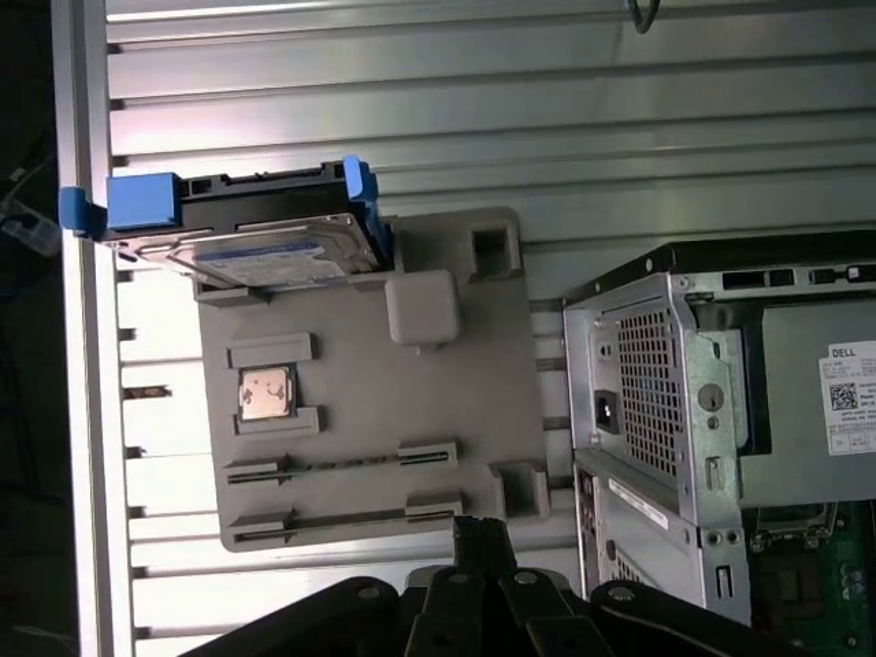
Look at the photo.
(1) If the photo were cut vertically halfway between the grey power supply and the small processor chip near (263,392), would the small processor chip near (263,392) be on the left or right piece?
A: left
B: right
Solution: A
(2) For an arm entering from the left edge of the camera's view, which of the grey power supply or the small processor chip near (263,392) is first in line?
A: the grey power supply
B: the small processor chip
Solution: B
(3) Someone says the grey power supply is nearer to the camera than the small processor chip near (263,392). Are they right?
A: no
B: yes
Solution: B
